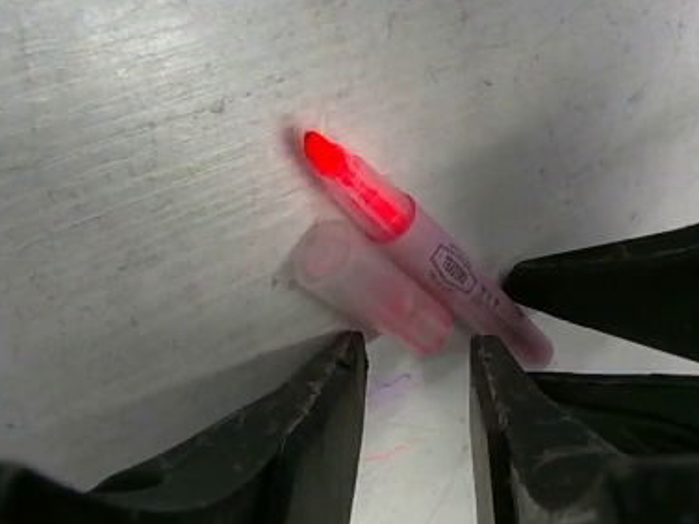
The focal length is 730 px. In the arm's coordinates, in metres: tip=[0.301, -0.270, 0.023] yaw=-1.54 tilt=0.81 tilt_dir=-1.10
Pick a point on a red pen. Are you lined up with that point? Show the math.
Red pen: pixel (386, 213)
Going straight down, the gripper lands at: (403, 342)
Offset right in the picture: about -0.003 m
Offset up in the picture: about 0.032 m
Picture right, in the arm's axes = (cos(yaw), sin(yaw)) = (cos(-1.54), sin(-1.54)) = (0.031, -1.000)
Picture up, in the arm's axes = (-sin(yaw), cos(yaw)) = (1.000, 0.031)
Move = offset right * picture right + offset up * picture up = -0.003 * (0.031, -1.000) + 0.032 * (1.000, 0.031) = (0.032, 0.004) m
New position = tip + move = (0.301, -0.270) + (0.032, 0.004) = (0.333, -0.266) m
Length of the move = sqrt(0.032^2 + 0.004^2) = 0.032 m
Lined up (within 0.02 m)? 0.032 >= 0.02, so no
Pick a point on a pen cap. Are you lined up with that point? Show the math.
Pen cap: pixel (340, 265)
Going straight down, the gripper lands at: (403, 342)
Offset right in the picture: about -0.011 m
Offset up in the picture: about 0.021 m
Picture right, in the arm's axes = (cos(yaw), sin(yaw)) = (cos(-1.54), sin(-1.54)) = (0.031, -1.000)
Picture up, in the arm's axes = (-sin(yaw), cos(yaw)) = (1.000, 0.031)
Move = offset right * picture right + offset up * picture up = -0.011 * (0.031, -1.000) + 0.021 * (1.000, 0.031) = (0.021, 0.012) m
New position = tip + move = (0.301, -0.270) + (0.021, 0.012) = (0.322, -0.258) m
Length of the move = sqrt(0.021^2 + 0.012^2) = 0.024 m
Lined up (within 0.02 m)? 0.024 >= 0.02, so no
